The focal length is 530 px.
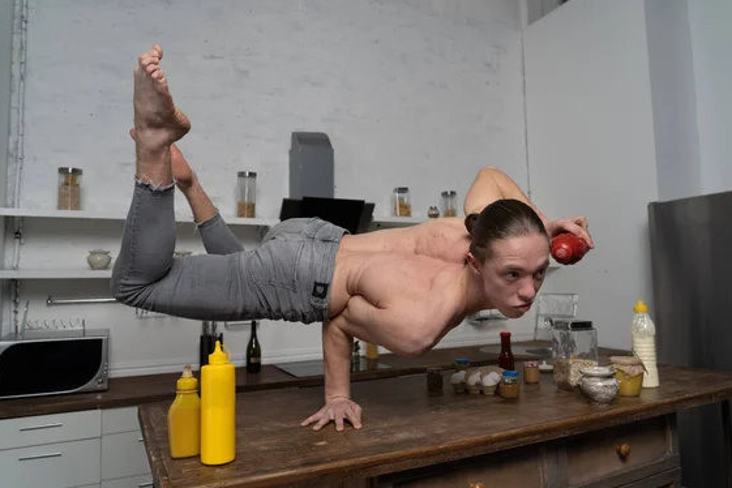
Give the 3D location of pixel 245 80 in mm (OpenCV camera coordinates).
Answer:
(-798, -1090, 3520)

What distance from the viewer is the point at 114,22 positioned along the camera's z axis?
319cm

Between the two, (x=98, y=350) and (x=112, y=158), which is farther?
(x=112, y=158)

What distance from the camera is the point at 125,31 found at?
127 inches

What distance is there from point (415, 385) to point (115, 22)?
2.77 m

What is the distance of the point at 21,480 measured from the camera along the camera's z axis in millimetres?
2271

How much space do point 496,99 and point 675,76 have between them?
1.34 meters

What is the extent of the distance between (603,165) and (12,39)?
12.6 ft

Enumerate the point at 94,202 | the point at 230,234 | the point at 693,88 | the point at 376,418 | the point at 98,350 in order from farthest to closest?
1. the point at 693,88
2. the point at 94,202
3. the point at 98,350
4. the point at 230,234
5. the point at 376,418

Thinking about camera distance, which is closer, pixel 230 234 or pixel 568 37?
pixel 230 234

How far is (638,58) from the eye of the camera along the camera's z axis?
141 inches

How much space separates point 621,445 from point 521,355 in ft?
5.12

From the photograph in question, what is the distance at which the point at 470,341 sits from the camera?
162 inches

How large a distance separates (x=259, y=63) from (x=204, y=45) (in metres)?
0.36

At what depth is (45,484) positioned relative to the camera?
2.29m

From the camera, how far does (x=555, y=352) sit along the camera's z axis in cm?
214

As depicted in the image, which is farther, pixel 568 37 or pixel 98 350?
pixel 568 37

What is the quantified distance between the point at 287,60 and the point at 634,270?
2.79 m

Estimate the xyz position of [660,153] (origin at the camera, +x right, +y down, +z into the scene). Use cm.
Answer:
(197, -60, 348)

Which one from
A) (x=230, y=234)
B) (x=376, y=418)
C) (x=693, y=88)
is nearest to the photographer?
(x=376, y=418)

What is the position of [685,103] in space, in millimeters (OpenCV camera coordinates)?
(2250, -987, 3667)

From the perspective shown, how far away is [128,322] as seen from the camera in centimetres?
309

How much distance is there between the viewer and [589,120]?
3.97 meters
